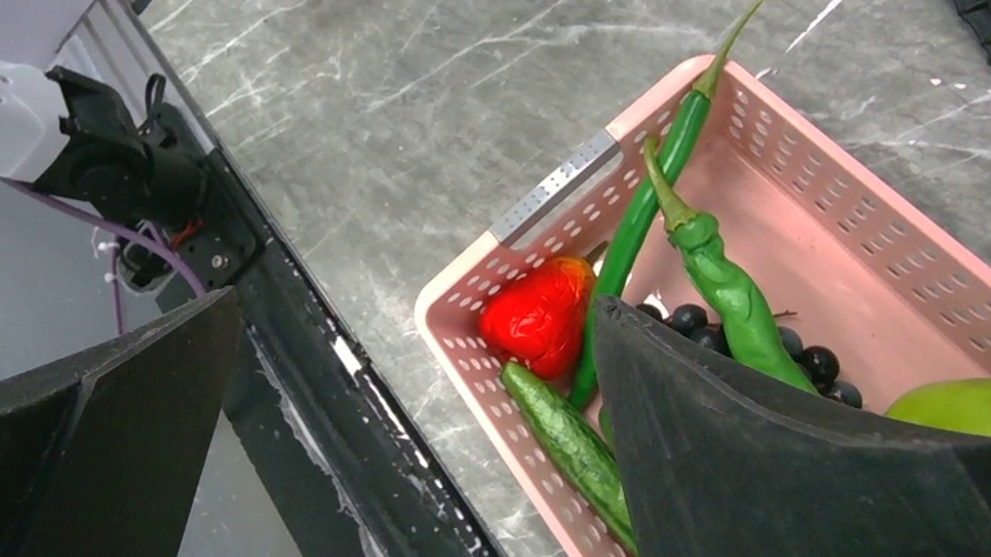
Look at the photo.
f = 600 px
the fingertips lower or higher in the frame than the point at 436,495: higher
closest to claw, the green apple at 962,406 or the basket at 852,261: green apple
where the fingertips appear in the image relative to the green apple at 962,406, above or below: above
